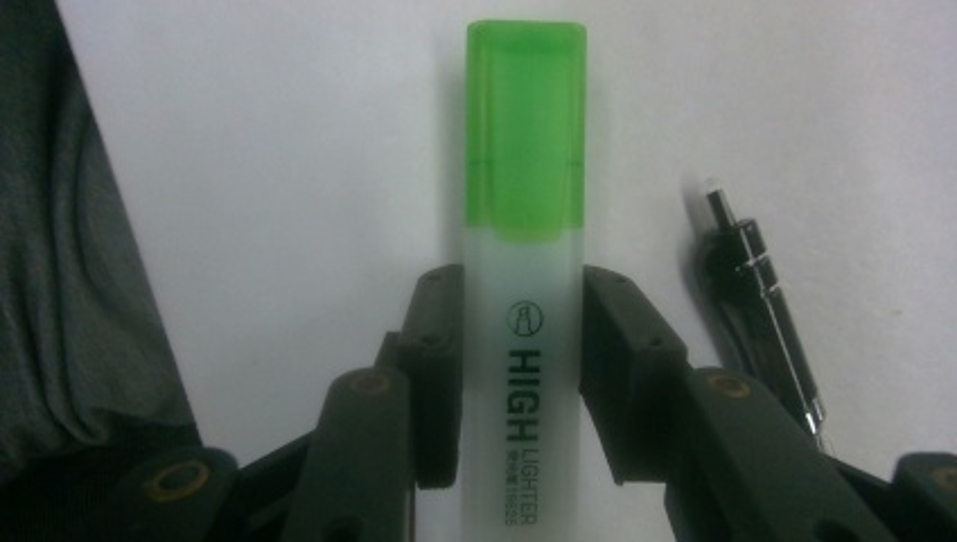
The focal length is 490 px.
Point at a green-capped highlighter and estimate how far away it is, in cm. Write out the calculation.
Position in the image: (527, 55)
Edges: (466, 280), (581, 282)
Apparent size = sqrt((581 - 466)^2 + (282 - 280)^2) = 115 px
Physical size ≈ 2.0 cm
Distance from the camera = focal length * physical size / apparent size = 490 * 2.0 / 115 = 8.5 cm
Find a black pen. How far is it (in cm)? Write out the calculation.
Position in the image: (736, 269)
Edges: (727, 334), (786, 312)
Apparent size = sqrt((786 - 727)^2 + (334 - 312)^2) = 63 px
Physical size ≈ 1.4 cm
Distance from the camera = focal length * physical size / apparent size = 490 * 1.4 / 63 = 10.9 cm
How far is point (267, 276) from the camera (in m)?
0.112
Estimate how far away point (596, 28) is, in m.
0.113
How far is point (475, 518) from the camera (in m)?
0.087
